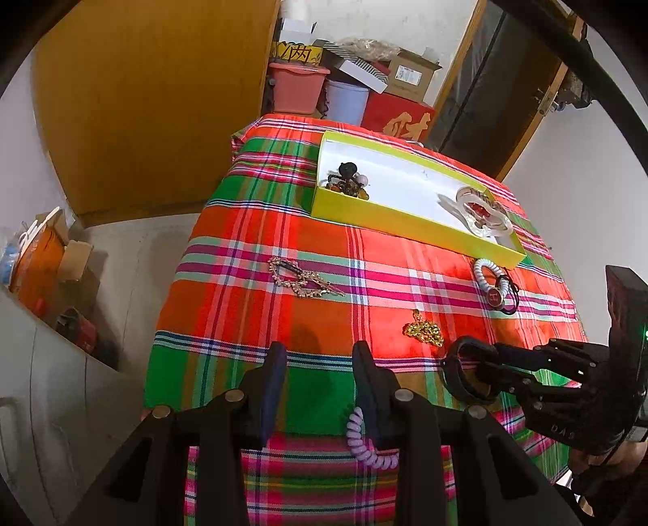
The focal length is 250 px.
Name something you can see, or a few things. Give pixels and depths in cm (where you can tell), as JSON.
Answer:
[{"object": "rhinestone clip", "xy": [301, 279], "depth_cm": 19.0}, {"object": "purple coil hair tie", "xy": [362, 447]}, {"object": "band", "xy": [461, 374]}]

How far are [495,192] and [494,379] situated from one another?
44.2cm

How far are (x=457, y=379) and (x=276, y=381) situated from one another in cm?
14.0

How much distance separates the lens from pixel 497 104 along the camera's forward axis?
1224 millimetres

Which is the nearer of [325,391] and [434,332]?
[325,391]

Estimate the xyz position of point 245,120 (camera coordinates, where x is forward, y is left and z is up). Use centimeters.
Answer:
(59.5, 22.3, 47.5)

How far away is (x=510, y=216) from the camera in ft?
1.21

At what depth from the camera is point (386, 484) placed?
0.380ft

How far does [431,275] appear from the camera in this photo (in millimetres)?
224

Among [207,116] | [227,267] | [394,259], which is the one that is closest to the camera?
[227,267]

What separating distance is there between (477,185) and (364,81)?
777mm

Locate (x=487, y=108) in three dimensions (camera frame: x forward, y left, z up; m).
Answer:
(1.267, -1.304, 1.372)

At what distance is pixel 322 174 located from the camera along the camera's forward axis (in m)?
0.27

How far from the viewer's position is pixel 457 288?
22.3 centimetres

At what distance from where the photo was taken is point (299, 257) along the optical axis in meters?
0.20

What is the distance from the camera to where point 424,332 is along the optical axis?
18.6 centimetres

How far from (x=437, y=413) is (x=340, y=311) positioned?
11.8cm

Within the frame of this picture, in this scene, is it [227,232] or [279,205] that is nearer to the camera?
[227,232]
